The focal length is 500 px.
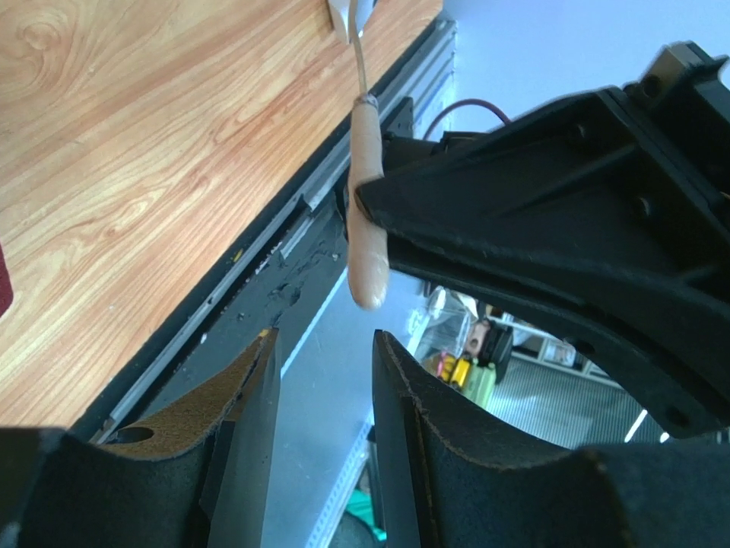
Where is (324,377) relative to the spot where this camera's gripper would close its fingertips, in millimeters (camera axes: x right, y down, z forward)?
(-37, 101, 426)

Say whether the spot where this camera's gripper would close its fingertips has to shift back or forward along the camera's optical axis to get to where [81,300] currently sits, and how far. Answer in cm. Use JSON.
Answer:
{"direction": "forward", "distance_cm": 8.8}

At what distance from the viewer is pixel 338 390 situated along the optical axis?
63.4 cm

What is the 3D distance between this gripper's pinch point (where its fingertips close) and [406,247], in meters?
0.037

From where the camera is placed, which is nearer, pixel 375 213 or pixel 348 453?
pixel 375 213

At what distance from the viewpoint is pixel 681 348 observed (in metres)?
0.136

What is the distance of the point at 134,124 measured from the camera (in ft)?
0.794

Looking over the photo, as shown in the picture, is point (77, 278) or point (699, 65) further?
point (77, 278)

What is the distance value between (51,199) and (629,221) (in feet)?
0.734

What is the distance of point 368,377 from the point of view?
75.3 cm

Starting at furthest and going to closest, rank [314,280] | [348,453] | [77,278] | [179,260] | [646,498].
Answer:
[348,453]
[314,280]
[179,260]
[77,278]
[646,498]

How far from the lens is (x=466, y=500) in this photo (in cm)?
5.1

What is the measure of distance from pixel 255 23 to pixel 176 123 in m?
0.095

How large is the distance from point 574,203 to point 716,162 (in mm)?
39

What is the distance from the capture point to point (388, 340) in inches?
5.35

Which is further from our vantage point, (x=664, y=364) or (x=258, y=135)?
(x=258, y=135)

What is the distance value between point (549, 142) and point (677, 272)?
53 mm

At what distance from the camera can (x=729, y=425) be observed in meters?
0.141

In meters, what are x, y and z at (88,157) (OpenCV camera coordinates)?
(-0.130, -0.055, 0.222)

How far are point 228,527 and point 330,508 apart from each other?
28.96 inches

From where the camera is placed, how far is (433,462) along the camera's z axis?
0.215 ft

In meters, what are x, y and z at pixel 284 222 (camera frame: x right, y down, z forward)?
(-0.068, -0.043, 0.412)

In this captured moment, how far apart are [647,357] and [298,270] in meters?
0.336

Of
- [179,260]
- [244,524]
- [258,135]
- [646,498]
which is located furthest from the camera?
[258,135]

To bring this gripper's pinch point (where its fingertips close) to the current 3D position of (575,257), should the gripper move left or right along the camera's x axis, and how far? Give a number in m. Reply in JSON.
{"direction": "right", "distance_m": 0.068}

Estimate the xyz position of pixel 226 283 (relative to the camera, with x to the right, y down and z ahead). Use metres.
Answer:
(-0.101, 0.007, 0.354)

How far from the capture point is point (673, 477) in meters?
0.033
